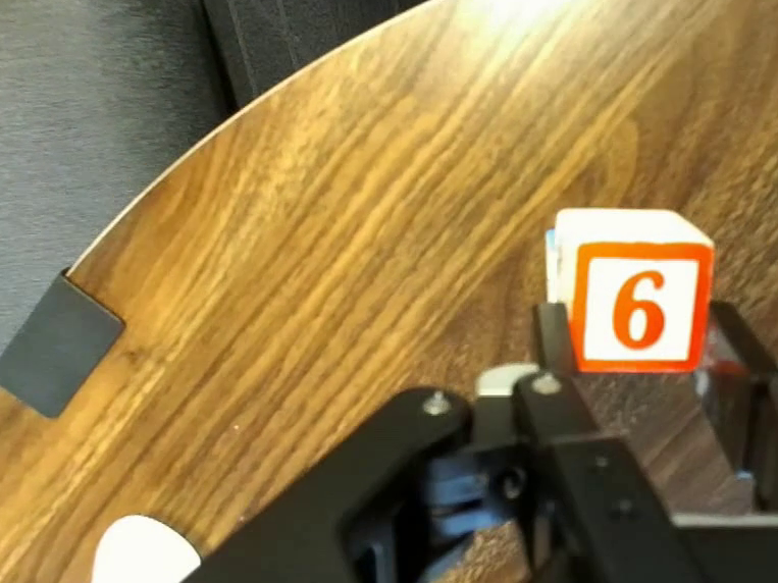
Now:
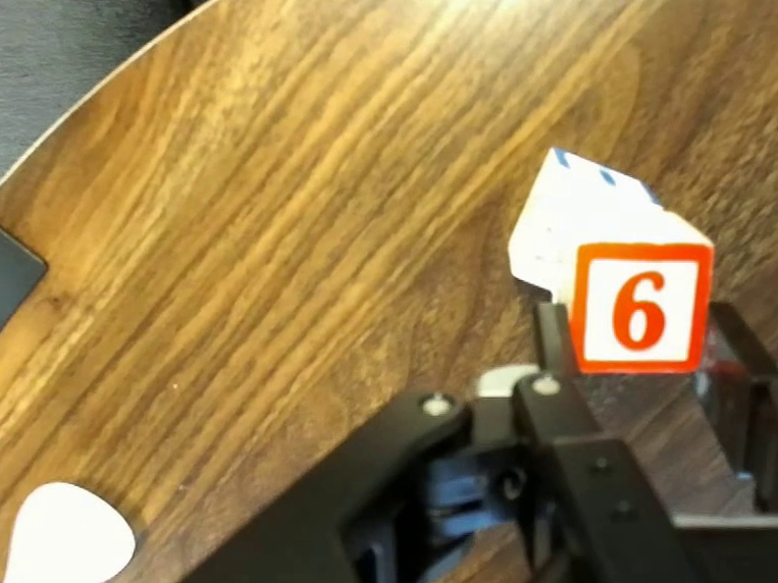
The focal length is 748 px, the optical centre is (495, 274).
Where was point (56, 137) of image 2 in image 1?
[133, 213]
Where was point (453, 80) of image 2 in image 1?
[475, 154]
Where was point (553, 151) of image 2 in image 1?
[564, 211]
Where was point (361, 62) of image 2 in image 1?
[394, 141]
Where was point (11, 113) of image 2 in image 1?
[57, 164]
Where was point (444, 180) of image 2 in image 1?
[469, 240]
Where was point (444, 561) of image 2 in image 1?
on the gripper
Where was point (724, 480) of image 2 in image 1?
[732, 501]
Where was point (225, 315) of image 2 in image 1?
[279, 363]
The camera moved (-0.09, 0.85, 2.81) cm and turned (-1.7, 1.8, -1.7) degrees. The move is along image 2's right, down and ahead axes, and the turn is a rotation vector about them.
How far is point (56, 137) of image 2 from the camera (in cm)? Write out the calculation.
Same point in image 1: (133, 213)
Lens distortion: small
Without the rotation = (133, 213) rotated by (1.7, -1.8, 1.7) degrees = (105, 178)
Parallax in x = 105 - 56 = 49 px
Pixels from centre = 105 - 495 = -390 px
Depth = (focal length * move right - pixels from centre * move ahead) / parallax = (748 * (-0.09) - (-390) * 2.81) / 49 = (-67.32 - (-1095.9)) / 49 = 1028.58 / 49 = 21.0 cm
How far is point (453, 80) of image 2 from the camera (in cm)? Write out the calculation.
Same point in image 1: (475, 154)
Lens distortion: small
Without the rotation = (475, 154) rotated by (1.7, -1.8, 1.7) degrees = (455, 130)
Parallax in y = 130 - 80 = 50 px
Pixels from centre = 130 - 274 = -144 px
Depth = (focal length * move down - pixels from centre * move ahead) / parallax = (748 * 0.85 - (-144) * 2.81) / 50 = (635.8 - (-404.64)) / 50 = 1040.44 / 50 = 20.8 cm
